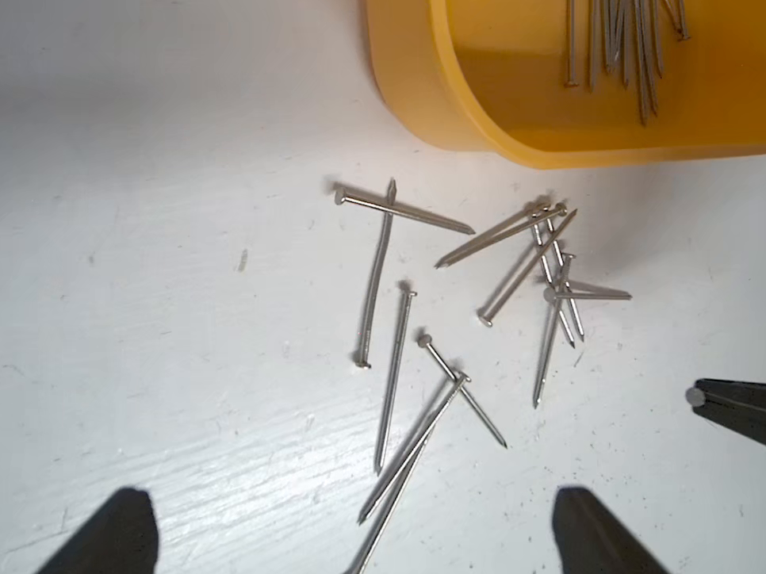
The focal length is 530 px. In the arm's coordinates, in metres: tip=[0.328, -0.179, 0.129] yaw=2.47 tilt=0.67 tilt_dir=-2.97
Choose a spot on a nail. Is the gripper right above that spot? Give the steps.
Nail: pixel (344, 197)
Going straight down, the gripper lands at: (212, 359)
Gap right in the picture ≈ 0.049 m
Gap up in the picture ≈ 0.057 m
Picture right, in the arm's axes = (cos(yaw), sin(yaw)) = (cos(2.47), sin(2.47)) = (-0.783, 0.622)
Picture up, in the arm's axes = (-sin(yaw), cos(yaw)) = (-0.622, -0.783)
Move = gap right × picture right + gap up × picture up = 0.049 × (-0.783, 0.622) + 0.057 × (-0.622, -0.783) = (-0.074, -0.014) m
Target = tip + move = (0.328, -0.179) + (-0.074, -0.014) = (0.254, -0.193) m
Distance to move = √((-0.074)² + (-0.014)²) = 0.075 m
Lined up (within 0.02 m)? 0.075 ≥ 0.02, so no
